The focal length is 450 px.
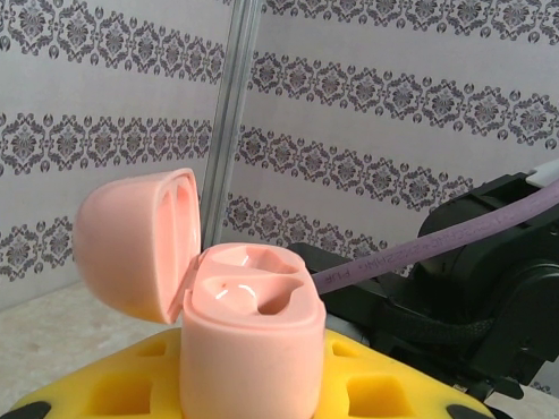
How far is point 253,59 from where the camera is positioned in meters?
0.796

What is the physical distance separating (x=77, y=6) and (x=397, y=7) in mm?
463

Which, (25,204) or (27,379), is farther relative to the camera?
(25,204)

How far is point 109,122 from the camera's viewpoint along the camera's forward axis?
0.585 metres

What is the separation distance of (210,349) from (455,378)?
0.198m

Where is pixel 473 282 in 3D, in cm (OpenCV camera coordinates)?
(8.4, 3.2, 20.2)

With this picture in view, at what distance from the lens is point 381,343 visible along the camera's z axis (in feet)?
0.723

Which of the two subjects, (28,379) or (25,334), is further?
(25,334)

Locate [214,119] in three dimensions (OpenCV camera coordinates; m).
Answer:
(-0.120, -0.167, 0.815)

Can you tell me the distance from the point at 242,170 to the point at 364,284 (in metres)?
0.639

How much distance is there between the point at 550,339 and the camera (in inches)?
7.81

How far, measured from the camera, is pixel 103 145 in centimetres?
58.8

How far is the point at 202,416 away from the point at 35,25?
51.5 centimetres

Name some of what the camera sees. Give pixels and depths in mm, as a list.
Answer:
- open pink case (251, 360): 59 mm

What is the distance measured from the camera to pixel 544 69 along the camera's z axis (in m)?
0.623

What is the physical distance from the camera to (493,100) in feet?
2.144

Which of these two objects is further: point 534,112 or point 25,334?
point 534,112

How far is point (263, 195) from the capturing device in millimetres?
830
